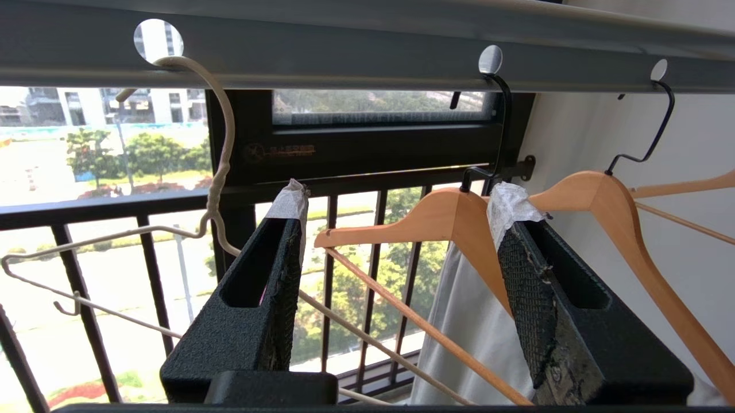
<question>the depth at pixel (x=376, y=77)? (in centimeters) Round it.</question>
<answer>~24 centimeters</answer>
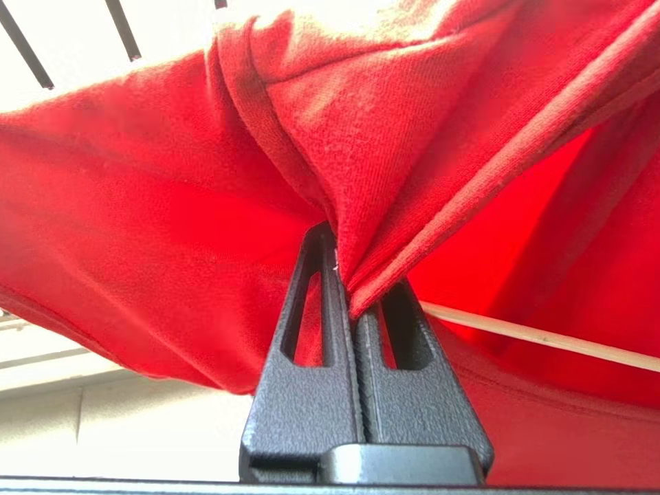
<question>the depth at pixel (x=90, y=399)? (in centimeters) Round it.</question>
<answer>~126 centimeters</answer>
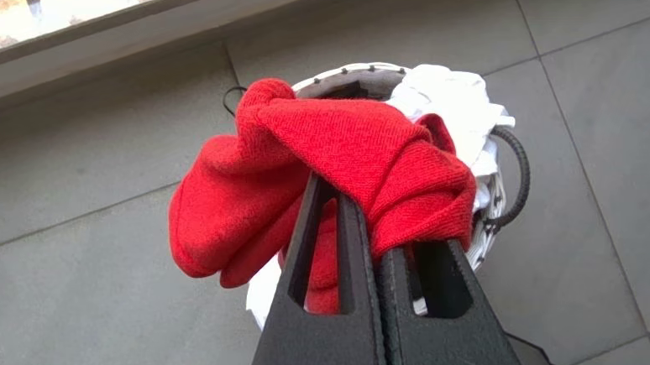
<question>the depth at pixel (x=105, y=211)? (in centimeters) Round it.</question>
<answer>~111 centimeters</answer>
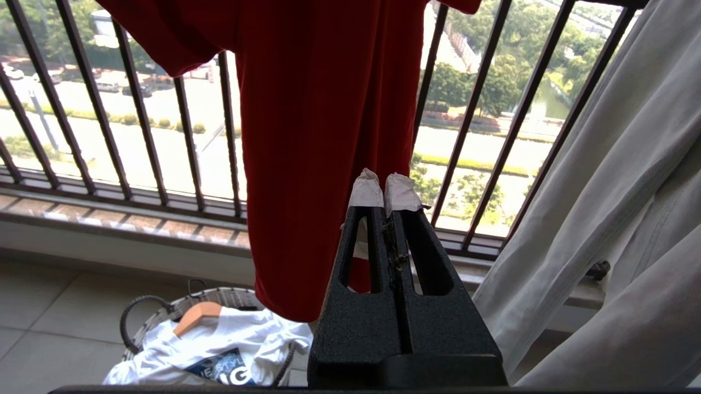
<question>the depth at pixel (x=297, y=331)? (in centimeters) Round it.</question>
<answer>~82 centimeters</answer>
